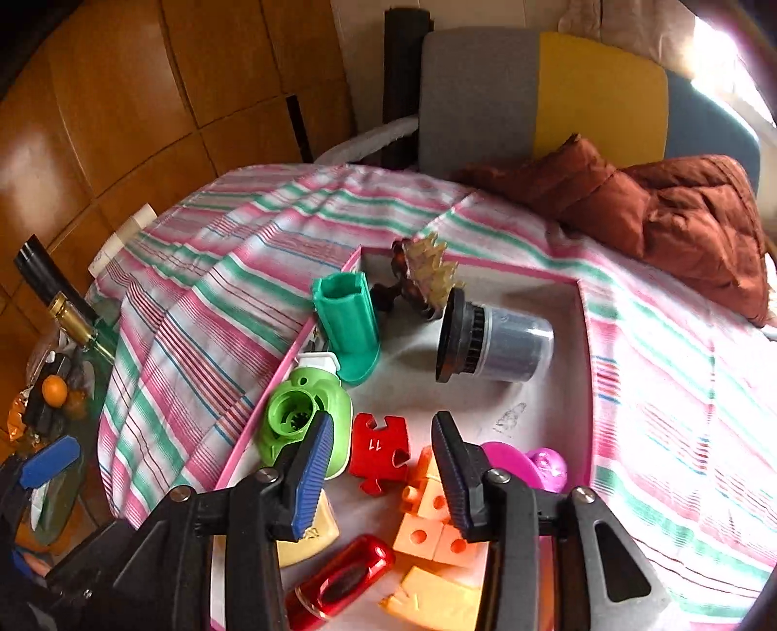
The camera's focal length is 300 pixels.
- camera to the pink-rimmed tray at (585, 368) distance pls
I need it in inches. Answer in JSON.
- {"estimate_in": 6.0}
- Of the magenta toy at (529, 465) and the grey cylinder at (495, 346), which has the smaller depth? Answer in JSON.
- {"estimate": "magenta toy"}
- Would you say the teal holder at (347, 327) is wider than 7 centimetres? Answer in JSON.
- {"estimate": false}
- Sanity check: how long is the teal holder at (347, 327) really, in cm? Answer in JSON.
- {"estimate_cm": 7.3}
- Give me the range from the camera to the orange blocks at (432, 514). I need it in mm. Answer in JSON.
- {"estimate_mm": 123}
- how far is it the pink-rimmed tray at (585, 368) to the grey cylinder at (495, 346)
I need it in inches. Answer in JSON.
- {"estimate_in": 2.6}
